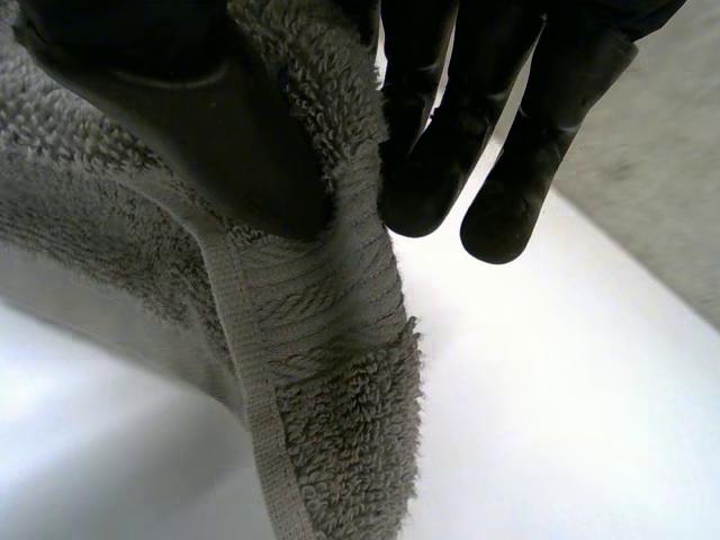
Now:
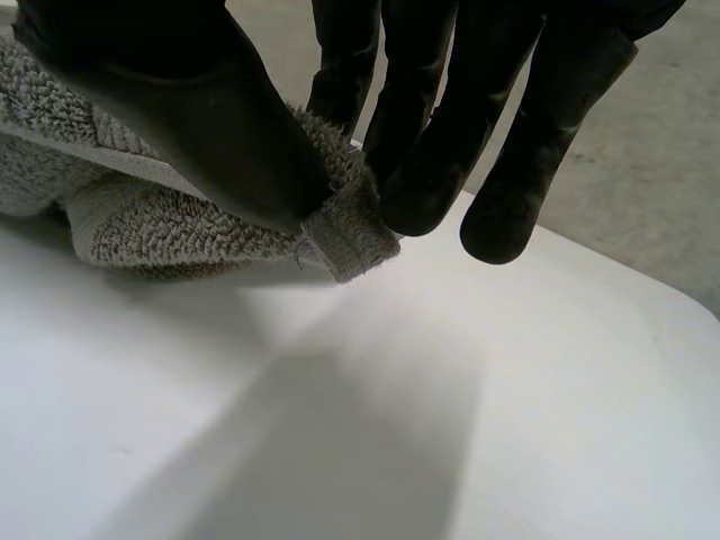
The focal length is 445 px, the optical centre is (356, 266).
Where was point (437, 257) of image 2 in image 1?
[588, 347]
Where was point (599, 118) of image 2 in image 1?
out of view
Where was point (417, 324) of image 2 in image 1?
[558, 439]
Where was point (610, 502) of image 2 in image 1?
out of view
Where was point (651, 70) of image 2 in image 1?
out of view
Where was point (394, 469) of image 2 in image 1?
out of view
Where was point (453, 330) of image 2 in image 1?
[595, 456]
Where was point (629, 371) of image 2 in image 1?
out of view
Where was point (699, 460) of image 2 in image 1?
out of view
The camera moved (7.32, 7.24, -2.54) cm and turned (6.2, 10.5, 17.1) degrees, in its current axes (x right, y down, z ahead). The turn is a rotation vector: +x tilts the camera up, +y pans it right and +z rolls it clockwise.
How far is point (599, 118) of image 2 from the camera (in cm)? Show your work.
Match in image 1: out of view, so can't triangulate
Depth by eye: about 58.6 cm
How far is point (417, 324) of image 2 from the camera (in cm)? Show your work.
Match in image 1: (558, 439)
Lens distortion: small
With the camera's turn undone = (558, 439) rotated by (-6.2, -10.5, -17.1) degrees = (519, 427)
Disparity in y = 427 - 324 = 103 px
Pixels from centre = 427 - 266 = 161 px
Depth = (focal length * move down - pixels from centre * move ahead) / disparity = (445 * 7.24 - 161 * (-2.54)) / 103 = (3221.8 - (-408.94)) / 103 = 3630.74 / 103 = 35.2 cm
